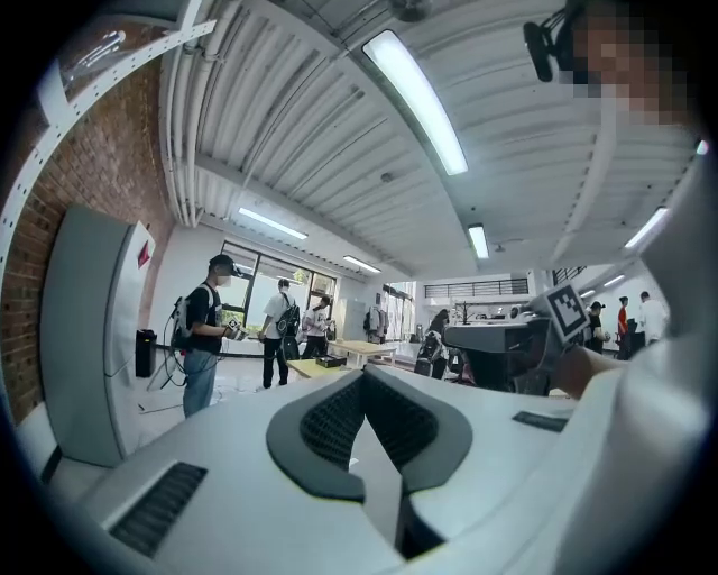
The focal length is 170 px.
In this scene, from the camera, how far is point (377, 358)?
189.24 inches

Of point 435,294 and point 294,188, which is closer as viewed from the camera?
point 294,188

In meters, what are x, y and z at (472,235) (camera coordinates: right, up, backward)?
(1.546, 0.689, -2.032)

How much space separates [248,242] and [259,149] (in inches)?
103.32

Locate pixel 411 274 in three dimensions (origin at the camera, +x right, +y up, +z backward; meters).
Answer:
(1.459, 0.311, -4.735)

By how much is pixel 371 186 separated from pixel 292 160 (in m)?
1.007

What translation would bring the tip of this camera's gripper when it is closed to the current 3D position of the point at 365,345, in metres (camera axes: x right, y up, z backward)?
(0.085, -1.072, -2.965)

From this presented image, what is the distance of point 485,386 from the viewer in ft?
0.530

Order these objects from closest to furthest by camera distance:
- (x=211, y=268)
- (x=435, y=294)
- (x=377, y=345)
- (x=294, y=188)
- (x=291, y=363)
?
1. (x=211, y=268)
2. (x=291, y=363)
3. (x=294, y=188)
4. (x=377, y=345)
5. (x=435, y=294)

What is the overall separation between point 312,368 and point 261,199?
2213 mm

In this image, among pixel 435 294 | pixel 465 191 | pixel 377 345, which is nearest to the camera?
pixel 465 191

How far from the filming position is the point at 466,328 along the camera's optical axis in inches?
6.48

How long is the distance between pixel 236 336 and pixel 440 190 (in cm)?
230.2

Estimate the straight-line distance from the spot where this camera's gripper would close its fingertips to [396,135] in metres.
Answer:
1.857

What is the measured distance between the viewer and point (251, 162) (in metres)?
1.577

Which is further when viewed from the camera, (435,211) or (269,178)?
(435,211)

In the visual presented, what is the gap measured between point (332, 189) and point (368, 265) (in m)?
2.111

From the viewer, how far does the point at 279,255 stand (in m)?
4.099

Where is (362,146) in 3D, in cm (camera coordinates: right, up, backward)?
(2.7, 137.8, -140.6)

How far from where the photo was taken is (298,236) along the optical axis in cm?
269.0

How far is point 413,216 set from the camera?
2.429m

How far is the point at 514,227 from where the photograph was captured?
209.8 centimetres

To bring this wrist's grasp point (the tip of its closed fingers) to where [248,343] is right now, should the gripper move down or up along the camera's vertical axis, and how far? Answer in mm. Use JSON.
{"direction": "down", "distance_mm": 1245}

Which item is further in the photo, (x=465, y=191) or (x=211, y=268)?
(x=465, y=191)

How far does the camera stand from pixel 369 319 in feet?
18.961

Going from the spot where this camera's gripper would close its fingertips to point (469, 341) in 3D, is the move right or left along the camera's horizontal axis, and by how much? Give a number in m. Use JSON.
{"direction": "right", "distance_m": 0.109}

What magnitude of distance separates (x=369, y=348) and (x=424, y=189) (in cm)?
253.3
